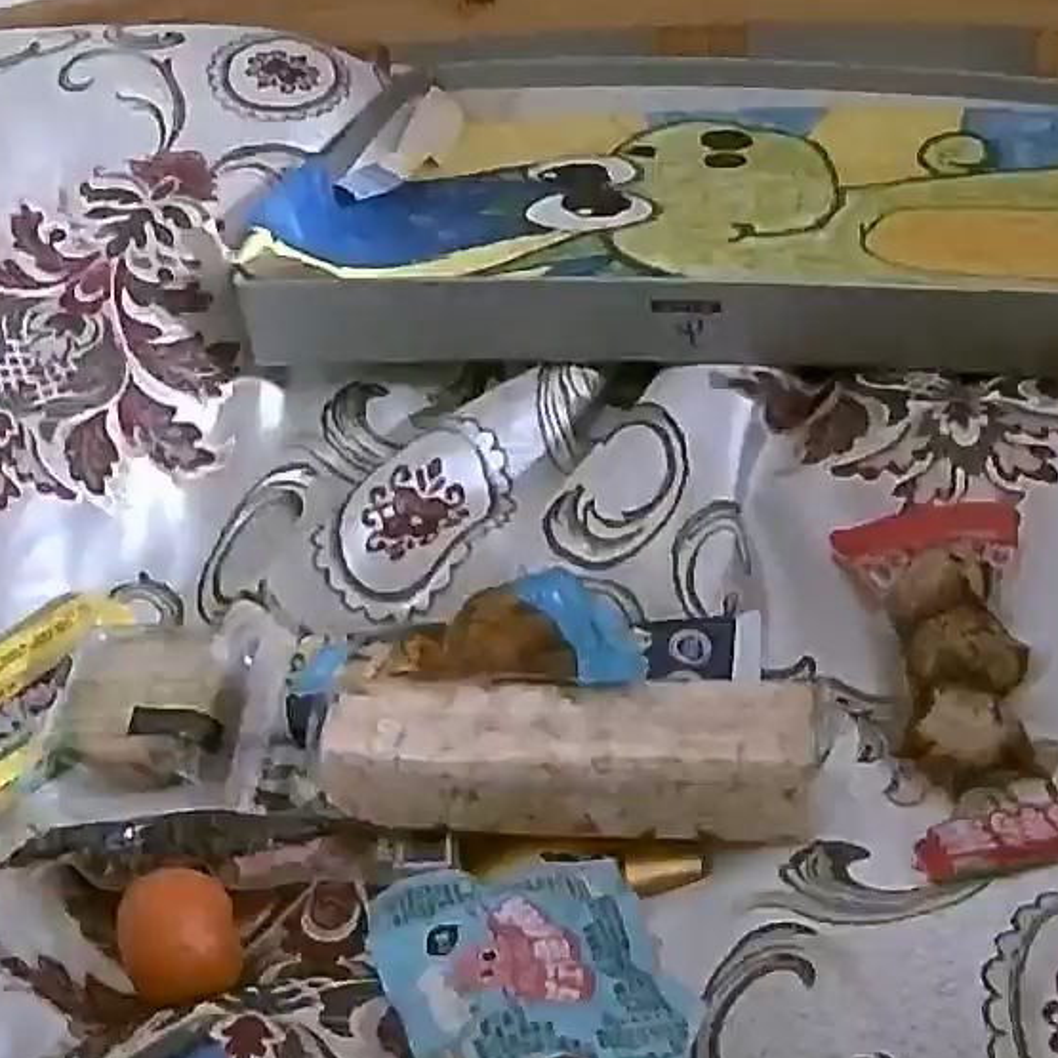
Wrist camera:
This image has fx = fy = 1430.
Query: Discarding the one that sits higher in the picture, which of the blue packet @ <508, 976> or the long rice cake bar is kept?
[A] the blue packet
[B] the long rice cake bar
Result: A
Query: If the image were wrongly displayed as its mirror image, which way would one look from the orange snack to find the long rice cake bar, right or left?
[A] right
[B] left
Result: B
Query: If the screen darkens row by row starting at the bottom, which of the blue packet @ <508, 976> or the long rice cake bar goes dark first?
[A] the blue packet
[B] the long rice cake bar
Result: A
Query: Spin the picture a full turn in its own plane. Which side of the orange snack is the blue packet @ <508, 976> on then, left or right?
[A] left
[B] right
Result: B
